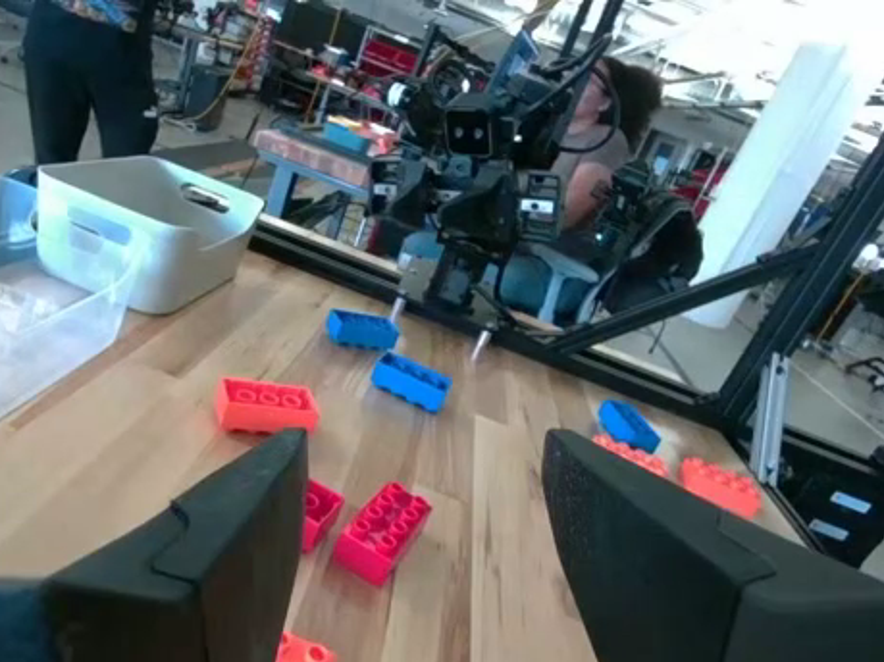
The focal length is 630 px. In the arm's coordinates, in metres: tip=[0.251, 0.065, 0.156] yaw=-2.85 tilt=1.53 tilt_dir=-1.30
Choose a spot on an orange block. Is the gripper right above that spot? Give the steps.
Orange block: at (305, 657)
Spot straight below the gripper: below the picture
Gap right in the picture ≈ 0.010 m
Gap up in the picture ≈ 0.089 m
Picture right, in the arm's axes = (cos(yaw), sin(yaw)) = (cos(-2.85), sin(-2.85)) = (-0.958, -0.287)
Picture up, in the arm's axes = (-sin(yaw), cos(yaw)) = (0.287, -0.958)
Move = gap right × picture right + gap up × picture up = 0.010 × (-0.958, -0.287) + 0.089 × (0.287, -0.958) = (0.016, -0.088) m
Goal = tip + move = (0.251, 0.065) + (0.016, -0.088) = (0.267, -0.023) m
Length of the move = √(0.016² + (-0.088)²) = 0.089 m
Lined up (within 0.02 m)? 0.089 ≥ 0.02, so no
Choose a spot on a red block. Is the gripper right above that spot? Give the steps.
Red block: at (378, 537)
Spot straight below the gripper: below the picture
Gap right in the picture ≈ 0.042 m
Gap up in the picture ≈ 0.179 m
Picture right, in the arm's axes = (cos(yaw), sin(yaw)) = (cos(-2.85), sin(-2.85)) = (-0.958, -0.287)
Picture up, in the arm's axes = (-sin(yaw), cos(yaw)) = (0.287, -0.958)
Move = gap right × picture right + gap up × picture up = 0.042 × (-0.958, -0.287) + 0.179 × (0.287, -0.958) = (0.011, -0.184) m
Goal = tip + move = (0.251, 0.065) + (0.011, -0.184) = (0.262, -0.119) m
Length of the move = √(0.011² + (-0.184)²) = 0.184 m
Lined up (within 0.02 m)? 0.184 ≥ 0.02, so no
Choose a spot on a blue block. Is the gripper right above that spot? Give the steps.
Blue block: at (403, 378)
Spot straight below the gripper: below the picture
Gap right in the picture ≈ 0.062 m
Gap up in the picture ≈ 0.388 m
Picture right, in the arm's axes = (cos(yaw), sin(yaw)) = (cos(-2.85), sin(-2.85)) = (-0.958, -0.287)
Picture up, in the arm's axes = (-sin(yaw), cos(yaw)) = (0.287, -0.958)
Move = gap right × picture right + gap up × picture up = 0.062 × (-0.958, -0.287) + 0.388 × (0.287, -0.958) = (0.052, -0.389) m
Goal = tip + move = (0.251, 0.065) + (0.052, -0.389) = (0.303, -0.324) m
Length of the move = √(0.052² + (-0.389)²) = 0.392 m
Lined up (within 0.02 m)? 0.392 ≥ 0.02, so no
